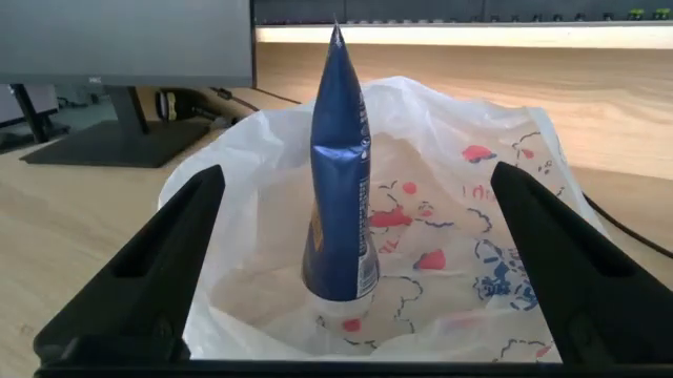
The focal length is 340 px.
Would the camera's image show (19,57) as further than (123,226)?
Yes

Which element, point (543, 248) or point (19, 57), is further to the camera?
point (19, 57)

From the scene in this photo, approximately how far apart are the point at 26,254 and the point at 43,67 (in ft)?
1.12

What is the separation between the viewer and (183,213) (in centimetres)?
9.1

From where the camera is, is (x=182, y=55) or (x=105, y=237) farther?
(x=182, y=55)

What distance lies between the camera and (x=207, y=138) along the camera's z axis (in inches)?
22.94

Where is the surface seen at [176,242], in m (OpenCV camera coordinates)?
(-0.038, 0.013, 0.082)

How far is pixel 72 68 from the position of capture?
500 mm

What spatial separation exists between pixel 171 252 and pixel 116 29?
1.697ft

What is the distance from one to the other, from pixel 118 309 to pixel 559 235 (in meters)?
0.10

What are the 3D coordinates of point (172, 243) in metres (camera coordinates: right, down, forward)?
(-0.039, 0.013, 0.081)

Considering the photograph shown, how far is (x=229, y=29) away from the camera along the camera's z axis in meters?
0.42

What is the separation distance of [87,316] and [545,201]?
0.367 feet

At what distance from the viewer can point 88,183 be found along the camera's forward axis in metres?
0.44

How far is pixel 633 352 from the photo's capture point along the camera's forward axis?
6.4cm

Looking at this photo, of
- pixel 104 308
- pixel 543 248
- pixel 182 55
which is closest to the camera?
pixel 104 308

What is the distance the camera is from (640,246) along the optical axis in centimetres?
36.2

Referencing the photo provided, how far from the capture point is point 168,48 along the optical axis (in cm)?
45.0

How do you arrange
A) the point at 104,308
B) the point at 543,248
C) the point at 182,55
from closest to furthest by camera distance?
the point at 104,308 < the point at 543,248 < the point at 182,55

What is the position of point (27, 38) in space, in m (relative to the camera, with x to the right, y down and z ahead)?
(-0.452, -0.222, 0.501)

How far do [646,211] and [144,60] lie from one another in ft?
2.12

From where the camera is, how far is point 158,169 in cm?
47.8

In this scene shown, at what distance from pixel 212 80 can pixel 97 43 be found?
0.19 meters
